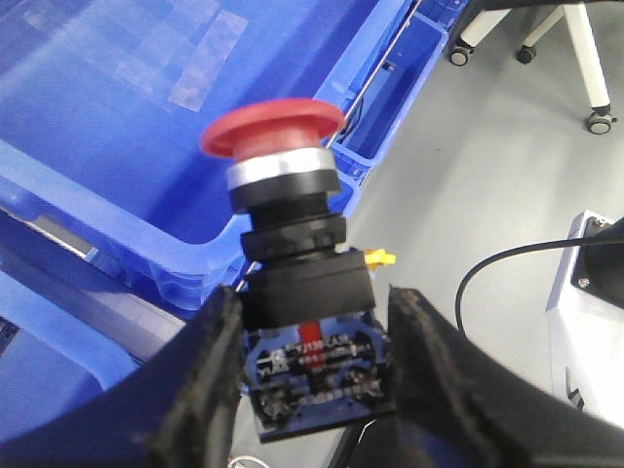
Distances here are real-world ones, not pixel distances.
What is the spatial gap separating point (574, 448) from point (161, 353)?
2.45 inches

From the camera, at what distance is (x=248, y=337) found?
0.113 meters

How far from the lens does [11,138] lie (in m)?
0.401

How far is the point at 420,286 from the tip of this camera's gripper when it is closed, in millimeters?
1328

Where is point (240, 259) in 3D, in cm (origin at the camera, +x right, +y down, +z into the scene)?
(-4.1, 2.6, 27.0)

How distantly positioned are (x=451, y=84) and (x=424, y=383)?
5.905 feet

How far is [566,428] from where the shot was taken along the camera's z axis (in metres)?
0.059

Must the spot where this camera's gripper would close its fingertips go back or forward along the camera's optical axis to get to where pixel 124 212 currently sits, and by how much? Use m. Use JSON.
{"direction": "forward", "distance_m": 0.126}

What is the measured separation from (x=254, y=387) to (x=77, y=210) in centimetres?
16.3

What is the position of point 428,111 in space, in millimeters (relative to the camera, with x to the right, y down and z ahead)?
(404, -356, 1678)

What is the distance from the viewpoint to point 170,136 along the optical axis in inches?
17.09

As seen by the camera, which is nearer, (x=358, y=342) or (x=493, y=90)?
(x=358, y=342)

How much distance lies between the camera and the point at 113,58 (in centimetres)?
45.0

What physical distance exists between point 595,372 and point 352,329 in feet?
1.122

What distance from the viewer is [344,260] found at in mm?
114

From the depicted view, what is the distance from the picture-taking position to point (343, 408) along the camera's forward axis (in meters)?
0.111

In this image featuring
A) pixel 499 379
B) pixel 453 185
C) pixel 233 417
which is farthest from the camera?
pixel 453 185

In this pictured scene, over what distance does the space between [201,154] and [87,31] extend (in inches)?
6.35

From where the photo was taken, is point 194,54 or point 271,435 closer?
point 271,435

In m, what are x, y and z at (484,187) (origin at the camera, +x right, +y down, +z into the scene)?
(0.556, -0.085, 1.565)

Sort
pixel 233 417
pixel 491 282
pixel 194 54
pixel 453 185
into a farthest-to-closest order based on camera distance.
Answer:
pixel 453 185 → pixel 491 282 → pixel 194 54 → pixel 233 417

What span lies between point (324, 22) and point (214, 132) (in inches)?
17.77

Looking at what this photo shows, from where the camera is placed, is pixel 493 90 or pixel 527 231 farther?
pixel 493 90

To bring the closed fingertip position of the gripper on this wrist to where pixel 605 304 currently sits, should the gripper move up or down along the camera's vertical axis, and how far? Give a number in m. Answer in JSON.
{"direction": "down", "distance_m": 0.041}

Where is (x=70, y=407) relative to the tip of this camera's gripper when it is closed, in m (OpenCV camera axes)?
(-0.169, 0.102, 0.224)

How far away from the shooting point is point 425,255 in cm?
143.6

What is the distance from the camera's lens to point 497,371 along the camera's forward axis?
76 mm
